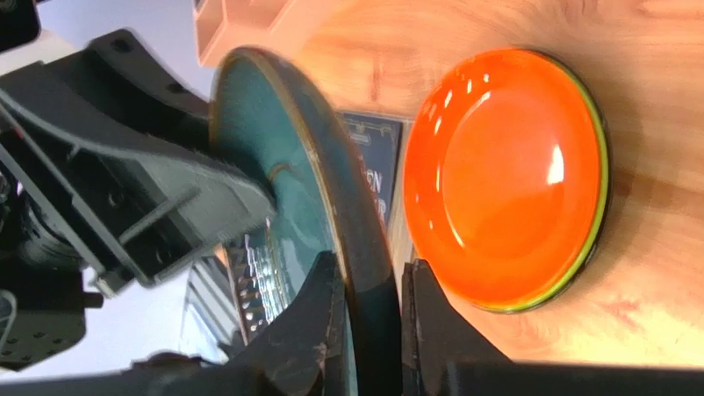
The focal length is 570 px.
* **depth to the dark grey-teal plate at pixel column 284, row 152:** 7.4 inches.
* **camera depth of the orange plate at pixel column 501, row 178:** 13.6 inches.
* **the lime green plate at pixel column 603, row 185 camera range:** 10.8 inches.
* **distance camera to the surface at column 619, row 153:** 11.6 inches.
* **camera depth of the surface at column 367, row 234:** 4.4 inches.
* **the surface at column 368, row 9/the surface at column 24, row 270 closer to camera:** The surface at column 24, row 270.
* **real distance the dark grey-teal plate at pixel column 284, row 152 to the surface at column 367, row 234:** 3.2 inches.
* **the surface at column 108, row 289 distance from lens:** 9.5 inches.
